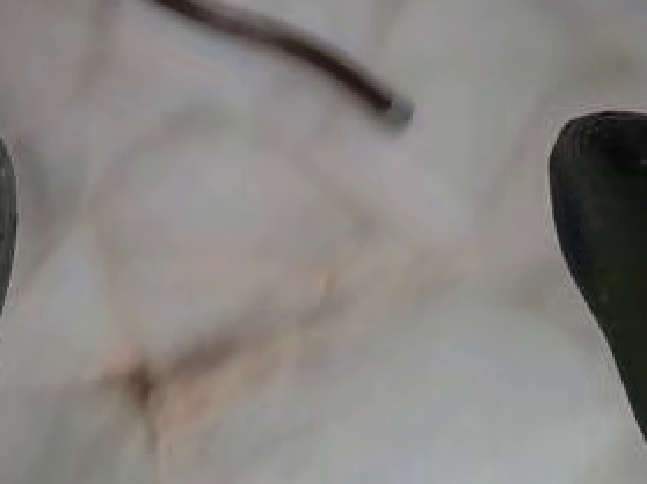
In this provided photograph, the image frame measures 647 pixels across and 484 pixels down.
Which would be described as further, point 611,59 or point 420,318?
point 611,59

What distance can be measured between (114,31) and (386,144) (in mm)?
267

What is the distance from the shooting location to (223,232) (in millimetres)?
779

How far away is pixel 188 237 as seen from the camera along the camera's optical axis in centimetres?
77.6

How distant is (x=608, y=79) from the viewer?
859 millimetres

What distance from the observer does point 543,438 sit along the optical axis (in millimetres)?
734

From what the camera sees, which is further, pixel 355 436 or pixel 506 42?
pixel 506 42

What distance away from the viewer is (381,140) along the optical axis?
0.819m

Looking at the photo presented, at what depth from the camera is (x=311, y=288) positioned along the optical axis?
30.18 inches

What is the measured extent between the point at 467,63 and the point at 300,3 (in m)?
0.159

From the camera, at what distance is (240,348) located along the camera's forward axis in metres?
0.743

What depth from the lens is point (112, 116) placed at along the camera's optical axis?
0.808m

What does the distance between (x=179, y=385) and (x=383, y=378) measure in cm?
15.4

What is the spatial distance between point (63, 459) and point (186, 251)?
18.7 centimetres

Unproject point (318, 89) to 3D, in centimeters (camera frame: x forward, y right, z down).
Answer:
(83.0, -0.4, -13.5)

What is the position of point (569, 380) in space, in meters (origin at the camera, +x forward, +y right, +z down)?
(0.754, 0.178, 0.100)

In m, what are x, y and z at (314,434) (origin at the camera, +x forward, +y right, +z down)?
(0.722, -0.010, 0.140)

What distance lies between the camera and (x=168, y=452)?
70.9 centimetres

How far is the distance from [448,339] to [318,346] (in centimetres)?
9.9

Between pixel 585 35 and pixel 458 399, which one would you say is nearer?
pixel 458 399

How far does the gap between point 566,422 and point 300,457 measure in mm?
195
